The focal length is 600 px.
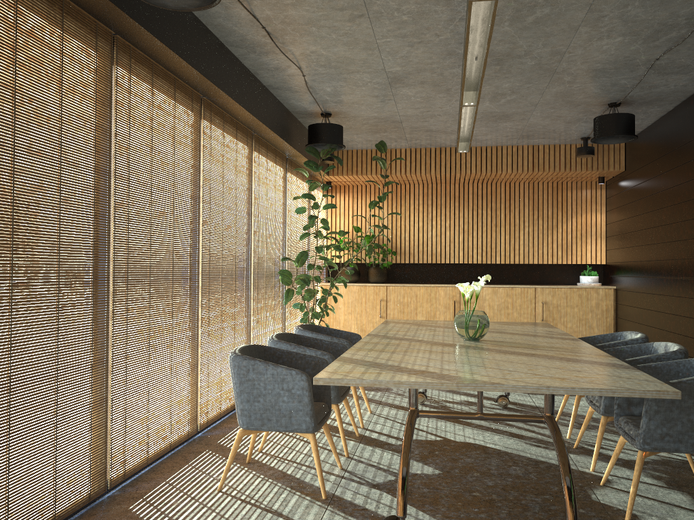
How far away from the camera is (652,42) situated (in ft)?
17.1

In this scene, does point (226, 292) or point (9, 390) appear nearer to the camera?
point (9, 390)

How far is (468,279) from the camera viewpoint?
10876mm

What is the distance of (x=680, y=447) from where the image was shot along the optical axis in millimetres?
3602

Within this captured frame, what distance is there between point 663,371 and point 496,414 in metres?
1.34

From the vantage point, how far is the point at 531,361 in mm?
3835

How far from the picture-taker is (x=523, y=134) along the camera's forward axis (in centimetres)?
872

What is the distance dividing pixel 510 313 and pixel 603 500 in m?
6.14

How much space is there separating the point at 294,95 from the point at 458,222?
15.7 feet

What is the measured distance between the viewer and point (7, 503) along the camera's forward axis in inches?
120

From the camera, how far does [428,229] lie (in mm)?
10817

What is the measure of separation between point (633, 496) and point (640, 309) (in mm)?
5433

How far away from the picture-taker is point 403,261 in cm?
1087

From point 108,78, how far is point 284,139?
136 inches

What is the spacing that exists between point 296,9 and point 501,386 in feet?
10.5

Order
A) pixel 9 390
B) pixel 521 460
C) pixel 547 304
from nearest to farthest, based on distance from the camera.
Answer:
pixel 9 390 → pixel 521 460 → pixel 547 304

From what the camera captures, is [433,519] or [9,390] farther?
[433,519]

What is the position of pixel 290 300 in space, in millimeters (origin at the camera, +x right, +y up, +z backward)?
(-748, -533, -7943)

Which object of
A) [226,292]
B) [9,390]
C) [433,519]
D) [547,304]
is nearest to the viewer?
[9,390]

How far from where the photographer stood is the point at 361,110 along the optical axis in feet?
24.6

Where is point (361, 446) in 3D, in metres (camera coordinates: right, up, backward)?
(0.12, -1.59, -5.12)

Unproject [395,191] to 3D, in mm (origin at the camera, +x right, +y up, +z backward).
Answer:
(881, 1238, -10926)
